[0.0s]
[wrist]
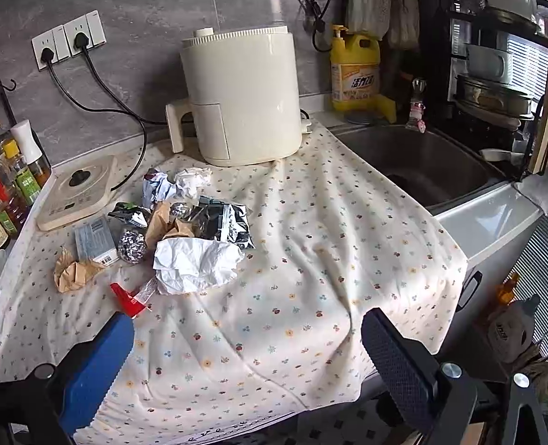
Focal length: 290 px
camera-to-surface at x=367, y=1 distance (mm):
536
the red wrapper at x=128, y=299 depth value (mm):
285
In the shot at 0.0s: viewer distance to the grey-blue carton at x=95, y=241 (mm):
375
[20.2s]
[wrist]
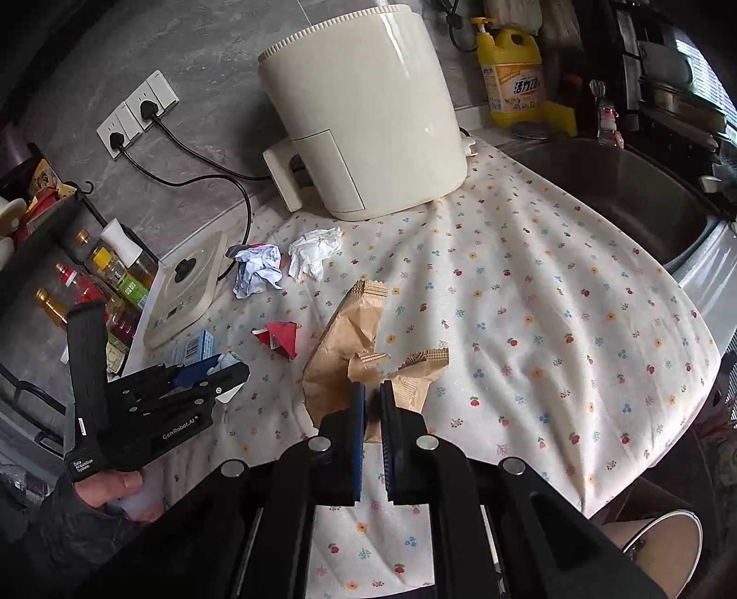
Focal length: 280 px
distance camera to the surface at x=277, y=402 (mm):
223
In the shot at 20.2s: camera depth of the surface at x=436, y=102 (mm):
235
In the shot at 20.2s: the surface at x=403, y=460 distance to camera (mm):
71
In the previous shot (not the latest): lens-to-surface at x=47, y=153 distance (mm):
548
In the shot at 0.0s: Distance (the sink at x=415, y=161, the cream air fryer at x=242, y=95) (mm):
492
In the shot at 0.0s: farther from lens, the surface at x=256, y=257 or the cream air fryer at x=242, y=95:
cream air fryer at x=242, y=95
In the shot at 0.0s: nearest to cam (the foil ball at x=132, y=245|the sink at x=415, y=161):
foil ball
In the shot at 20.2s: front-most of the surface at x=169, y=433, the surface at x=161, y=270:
surface at x=169, y=433
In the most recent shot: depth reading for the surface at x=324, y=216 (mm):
379
